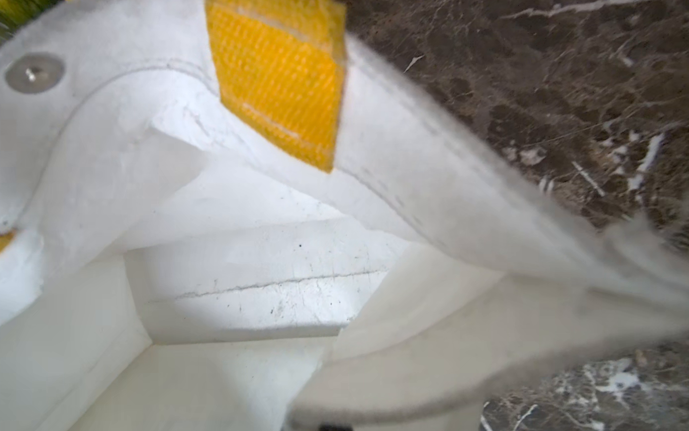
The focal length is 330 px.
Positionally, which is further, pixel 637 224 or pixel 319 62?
pixel 637 224

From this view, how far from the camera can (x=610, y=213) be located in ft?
0.823

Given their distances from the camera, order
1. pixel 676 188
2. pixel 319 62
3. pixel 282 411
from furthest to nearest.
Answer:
1. pixel 676 188
2. pixel 282 411
3. pixel 319 62

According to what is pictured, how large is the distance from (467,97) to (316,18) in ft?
0.728

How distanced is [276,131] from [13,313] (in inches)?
4.76

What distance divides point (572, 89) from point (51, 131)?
30.1 centimetres

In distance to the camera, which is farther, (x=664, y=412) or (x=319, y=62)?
(x=664, y=412)

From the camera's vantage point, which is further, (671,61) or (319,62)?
(671,61)

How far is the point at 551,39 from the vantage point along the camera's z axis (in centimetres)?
25.6

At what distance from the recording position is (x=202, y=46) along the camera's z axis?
0.078m

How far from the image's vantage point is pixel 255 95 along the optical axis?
0.258 feet

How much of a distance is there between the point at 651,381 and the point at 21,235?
360 mm

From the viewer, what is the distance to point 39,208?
0.091 m

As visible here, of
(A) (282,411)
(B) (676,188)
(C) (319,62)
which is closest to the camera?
(C) (319,62)

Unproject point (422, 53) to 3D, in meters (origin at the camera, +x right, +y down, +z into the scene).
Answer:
(0.059, -0.117, 0.268)

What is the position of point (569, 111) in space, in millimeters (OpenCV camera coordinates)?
(159, -70, 255)

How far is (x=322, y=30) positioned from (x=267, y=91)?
18 mm

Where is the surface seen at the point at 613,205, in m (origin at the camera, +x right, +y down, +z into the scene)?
(0.187, -0.006, 0.251)

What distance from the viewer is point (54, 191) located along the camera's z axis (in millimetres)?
92

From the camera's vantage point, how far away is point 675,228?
9.67 inches

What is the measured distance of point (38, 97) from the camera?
79 mm

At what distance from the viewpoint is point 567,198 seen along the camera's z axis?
0.255m

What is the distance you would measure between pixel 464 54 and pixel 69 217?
10.55 inches
